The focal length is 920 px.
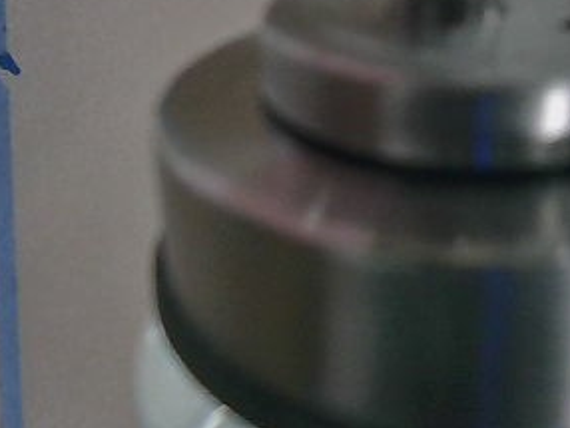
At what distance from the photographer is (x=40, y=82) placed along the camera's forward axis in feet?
0.922

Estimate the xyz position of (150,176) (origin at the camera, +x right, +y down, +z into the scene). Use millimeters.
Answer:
(-51, -15, 355)

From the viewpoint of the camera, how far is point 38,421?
13.25 inches

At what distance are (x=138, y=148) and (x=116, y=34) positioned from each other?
0.049m

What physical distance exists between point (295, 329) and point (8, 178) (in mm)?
101

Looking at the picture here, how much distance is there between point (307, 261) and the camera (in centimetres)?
24.1

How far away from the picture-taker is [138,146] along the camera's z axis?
341 mm

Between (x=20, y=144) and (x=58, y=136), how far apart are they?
0.017 meters

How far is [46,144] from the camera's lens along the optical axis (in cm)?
29.2

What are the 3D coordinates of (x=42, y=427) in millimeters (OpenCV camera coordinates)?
(-85, 75, 339)

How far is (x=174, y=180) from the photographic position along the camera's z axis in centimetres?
27.7

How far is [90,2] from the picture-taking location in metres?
0.290

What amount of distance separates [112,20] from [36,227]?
0.071 m

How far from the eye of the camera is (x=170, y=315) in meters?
0.283

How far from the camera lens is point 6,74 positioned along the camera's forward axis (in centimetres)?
26.6

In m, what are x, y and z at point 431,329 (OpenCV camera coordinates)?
(0.037, 0.029, 0.236)
